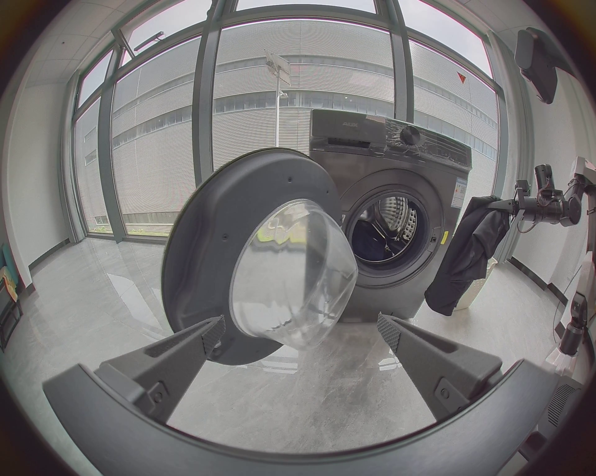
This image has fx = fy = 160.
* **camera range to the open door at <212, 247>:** 16.9cm.
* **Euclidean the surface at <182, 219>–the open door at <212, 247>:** 4.5cm.
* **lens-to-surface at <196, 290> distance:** 16.4cm.
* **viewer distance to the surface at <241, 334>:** 24.2cm.
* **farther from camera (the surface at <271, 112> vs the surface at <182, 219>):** The surface at <271, 112>.
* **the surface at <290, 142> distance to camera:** 107.2cm.
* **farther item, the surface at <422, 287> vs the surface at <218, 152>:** The surface at <218, 152>.
